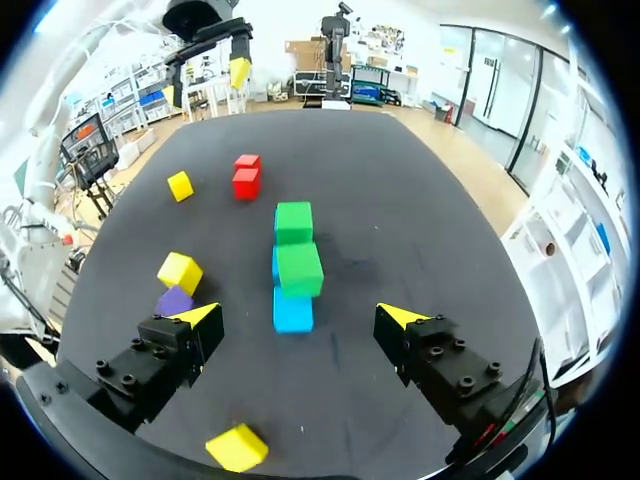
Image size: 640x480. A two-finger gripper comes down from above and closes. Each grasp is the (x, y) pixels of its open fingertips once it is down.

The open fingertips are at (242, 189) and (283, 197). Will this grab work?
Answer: No

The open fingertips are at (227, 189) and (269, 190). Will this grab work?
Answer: Yes

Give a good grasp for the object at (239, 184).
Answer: [[231, 187], [266, 187]]

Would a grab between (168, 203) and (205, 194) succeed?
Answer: No

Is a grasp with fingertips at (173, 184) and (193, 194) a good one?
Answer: Yes

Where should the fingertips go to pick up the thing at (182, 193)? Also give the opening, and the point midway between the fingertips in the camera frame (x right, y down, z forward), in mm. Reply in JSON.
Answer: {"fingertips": [[168, 198], [196, 182]], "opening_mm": 52, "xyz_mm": [-195, -67, 286]}

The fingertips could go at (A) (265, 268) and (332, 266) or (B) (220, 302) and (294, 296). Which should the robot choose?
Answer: A

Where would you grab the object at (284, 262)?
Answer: [[262, 282], [331, 278]]

